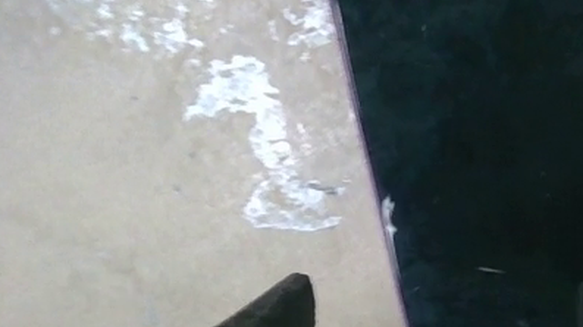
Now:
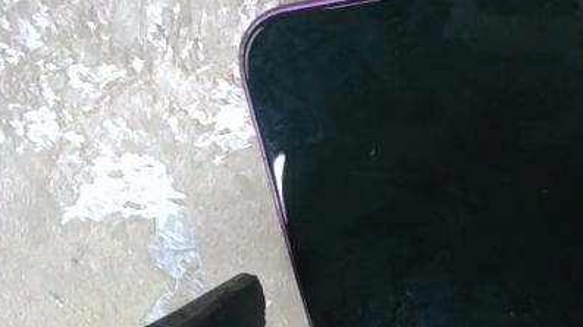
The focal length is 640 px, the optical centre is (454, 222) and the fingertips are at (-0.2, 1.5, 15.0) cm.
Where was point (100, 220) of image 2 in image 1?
[212, 116]
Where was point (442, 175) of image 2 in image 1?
[481, 45]
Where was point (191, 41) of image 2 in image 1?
out of view
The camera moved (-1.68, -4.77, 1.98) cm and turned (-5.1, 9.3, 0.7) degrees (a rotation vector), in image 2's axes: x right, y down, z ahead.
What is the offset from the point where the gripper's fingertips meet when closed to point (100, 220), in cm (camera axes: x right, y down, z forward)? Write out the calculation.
Match in image 1: (212, 116)
Lens distortion: small
With the camera's turn undone = (212, 116) rotated by (5.1, -9.3, -0.7) degrees = (76, 49)
Shift in y = 49 − 220 = -171 px
Pixels from centre = 49 − 222 = -173 px
Depth = (focal length × move down − pixels from centre × move ahead) / shift = (640 × (-4.77) − (-173) × 1.98) / (-171) = (-3052.8 − (-342.54)) / (-171) = -2710.26 / (-171) = 15.8 cm
Right of the camera = (x − centre x) × depth / focal length = (100 − 454) × 15.8 / 640 = -8.7 cm
Down from the camera = (y − centre y) × depth / focal length = (220 − 222) × 15.8 / 640 = 0.0 cm
From the fingertips = (right, down, depth) − fingertips = (-8.7, 0.0, 15.8) − (-0.2, 1.5, 15.0) = (-8.5, -1.5, 0.8) cm
Between the fingers? no
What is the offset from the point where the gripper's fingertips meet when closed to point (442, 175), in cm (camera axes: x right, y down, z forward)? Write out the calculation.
Match in image 1: (481, 45)
Lens distortion: small
With the camera's turn undone = (481, 45) rotated by (5.1, -9.3, -0.7) degrees = (373, -19)
Shift in y = -19 − 175 = -194 px
Pixels from centre = -19 − 222 = -241 px
Depth = (focal length × move down − pixels from centre × move ahead) / shift = (640 × (-4.77) − (-241) × 1.98) / (-194) = (-3052.8 − (-477.18)) / (-194) = -2575.62 / (-194) = 13.3 cm
Right of the camera = (x − centre x) × depth / focal length = (442 − 454) × 13.3 / 640 = -0.2 cm
Down from the camera = (y − centre y) × depth / focal length = (175 − 222) × 13.3 / 640 = -1.0 cm
From the fingertips = (right, down, depth) − fingertips = (-0.2, -1.0, 13.3) − (-0.2, 1.5, 15.0) = (0.0, -2.5, -1.7) cm
Between the fingers? no
